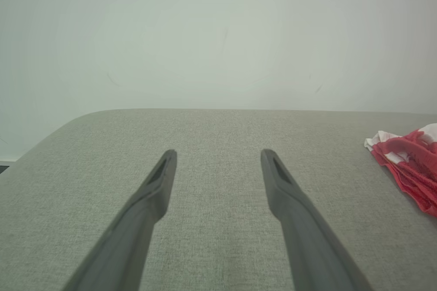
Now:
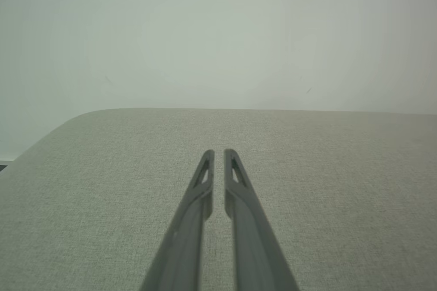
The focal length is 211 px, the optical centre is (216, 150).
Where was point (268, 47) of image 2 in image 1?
[276, 44]
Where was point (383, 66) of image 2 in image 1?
[398, 64]
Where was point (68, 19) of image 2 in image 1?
[69, 16]
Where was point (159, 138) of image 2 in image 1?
[162, 142]
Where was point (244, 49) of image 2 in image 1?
[252, 47]
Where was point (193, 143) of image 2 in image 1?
[198, 148]
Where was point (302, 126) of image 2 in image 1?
[314, 129]
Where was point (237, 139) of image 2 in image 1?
[244, 143]
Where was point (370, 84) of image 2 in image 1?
[384, 82]
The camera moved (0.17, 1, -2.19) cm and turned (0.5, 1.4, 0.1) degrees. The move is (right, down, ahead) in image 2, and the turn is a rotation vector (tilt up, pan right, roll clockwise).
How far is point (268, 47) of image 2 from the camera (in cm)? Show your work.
In image 1: (276, 44)
Lens distortion: small
With the camera's turn undone = (276, 44) rotated by (-0.5, -1.4, -0.1) degrees = (270, 47)
Parallax in x = 270 - 268 = 2 px, too small to triangulate
Estimated depth ~ 56.7 cm
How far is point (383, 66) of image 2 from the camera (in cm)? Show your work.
In image 1: (398, 64)
Lens distortion: too large to triangulate
Estimated depth ~ 58.7 cm
